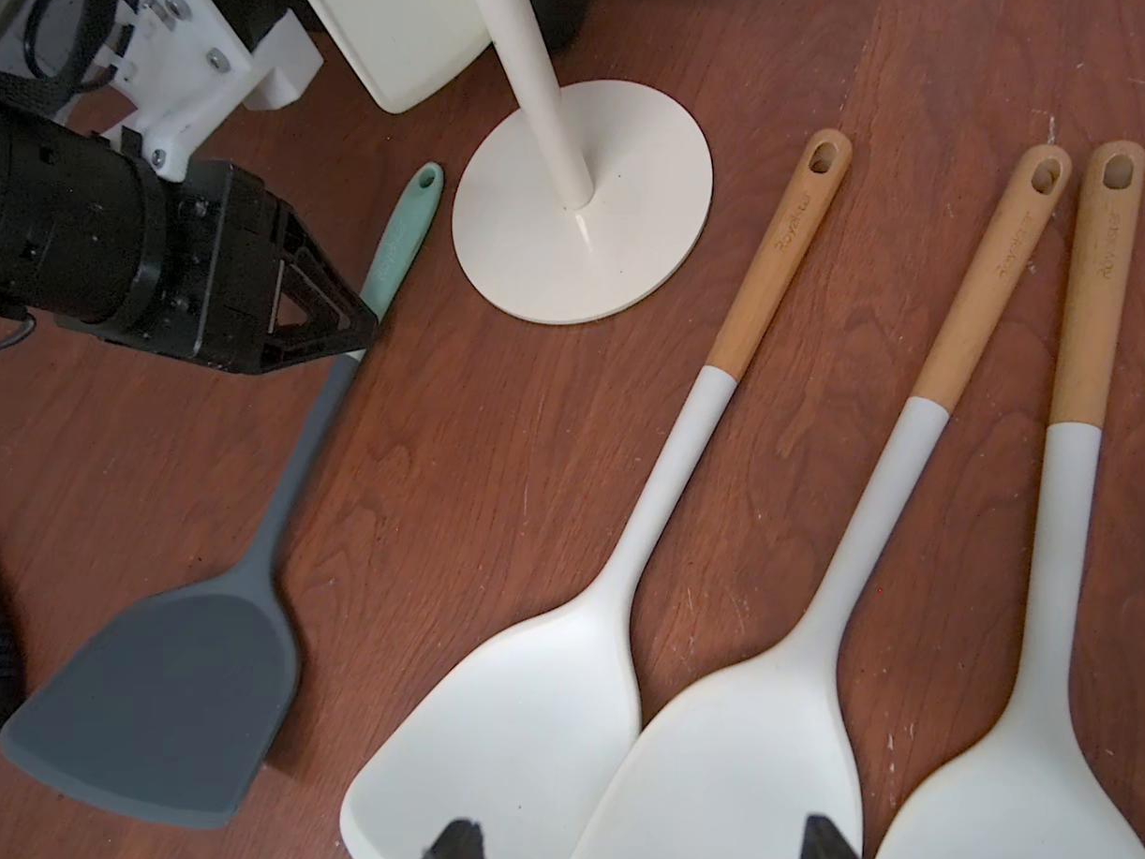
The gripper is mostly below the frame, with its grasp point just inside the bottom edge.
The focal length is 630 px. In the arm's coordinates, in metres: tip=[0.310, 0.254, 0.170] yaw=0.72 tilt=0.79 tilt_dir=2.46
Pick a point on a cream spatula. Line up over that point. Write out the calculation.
Cream spatula: at (707, 821)
Going straight down, the gripper lands at: (709, 779)
Error right in the image ≈ -0.001 m
Error up in the image ≈ -0.013 m
Image right, in the arm's axes = (cos(yaw), sin(yaw)) = (cos(0.72), sin(0.72)) = (0.752, 0.659)
Image up, in the arm's axes = (-sin(yaw), cos(yaw)) = (-0.659, 0.752)
Move = error right × image right + error up × image up = -0.001 × (0.752, 0.659) + (-0.013) × (-0.659, 0.752) = (0.008, -0.010) m
Goal = tip + move = (0.310, 0.254) + (0.008, -0.010) = (0.318, 0.244) m
Length of the move = √(0.008² + (-0.010)²) = 0.013 m
Lined up before the move (within 0.02 m)? 0.013 < 0.02, so yes
